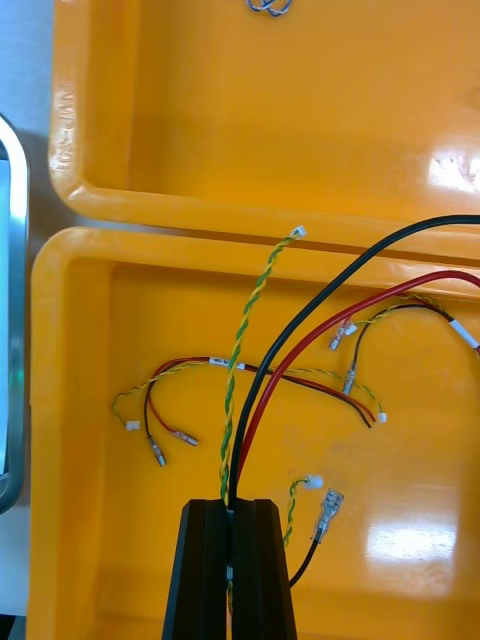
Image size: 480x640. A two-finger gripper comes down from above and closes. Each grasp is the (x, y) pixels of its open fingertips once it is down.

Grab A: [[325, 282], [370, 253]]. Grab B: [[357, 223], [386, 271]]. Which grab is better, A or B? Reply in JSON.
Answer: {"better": "B", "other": "too_narrow"}

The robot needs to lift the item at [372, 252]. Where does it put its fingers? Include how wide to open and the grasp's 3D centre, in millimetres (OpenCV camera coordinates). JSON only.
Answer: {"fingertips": [[362, 220], [389, 270]], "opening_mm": 28, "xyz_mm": [69, -35, 188]}

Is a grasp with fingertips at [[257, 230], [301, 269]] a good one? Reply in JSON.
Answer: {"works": true}

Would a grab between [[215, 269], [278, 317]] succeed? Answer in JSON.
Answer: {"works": false, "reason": "misses"}

